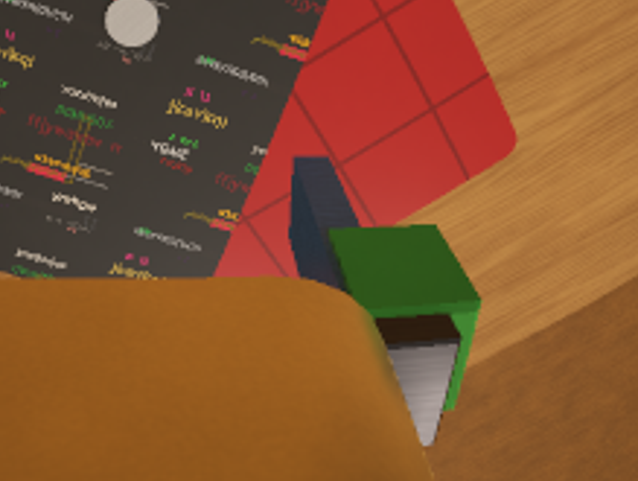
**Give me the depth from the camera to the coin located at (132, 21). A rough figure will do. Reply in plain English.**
The z-distance from the camera to the coin located at (132, 21) is 27 centimeters.

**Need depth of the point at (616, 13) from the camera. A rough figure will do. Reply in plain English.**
The depth of the point at (616, 13) is 34 centimeters.

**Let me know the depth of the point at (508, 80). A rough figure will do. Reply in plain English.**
The point at (508, 80) lies at roughly 35 centimeters from the camera.

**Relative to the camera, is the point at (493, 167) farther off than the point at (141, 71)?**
Yes

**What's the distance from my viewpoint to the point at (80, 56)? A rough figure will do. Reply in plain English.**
From the lens, the point at (80, 56) is about 27 centimeters away.

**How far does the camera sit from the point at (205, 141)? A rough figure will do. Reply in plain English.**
The camera's distance to the point at (205, 141) comes out to 30 centimeters.

